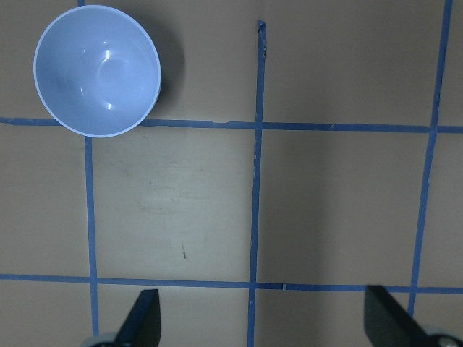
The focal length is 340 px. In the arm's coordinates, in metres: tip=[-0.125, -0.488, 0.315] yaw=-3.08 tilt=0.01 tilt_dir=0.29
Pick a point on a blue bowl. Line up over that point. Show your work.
Blue bowl: pixel (97, 66)
Where the gripper would land: (247, 188)
Error right in the image ≈ -0.197 m
Error up in the image ≈ 0.171 m
Image right, in the arm's axes = (cos(yaw), sin(yaw)) = (cos(-3.08), sin(-3.08)) = (-0.998, -0.062)
Image up, in the arm's axes = (-sin(yaw), cos(yaw)) = (0.062, -0.998)
Move = error right × image right + error up × image up = -0.197 × (-0.998, -0.062) + 0.171 × (0.062, -0.998) = (0.207, -0.158) m
Goal = tip + move = (-0.125, -0.488) + (0.207, -0.158) = (0.082, -0.646) m
Length of the move = √(0.207² + (-0.158)²) = 0.260 m
Lined up before the move (within 0.02 m)? 0.260 ≥ 0.02, so no
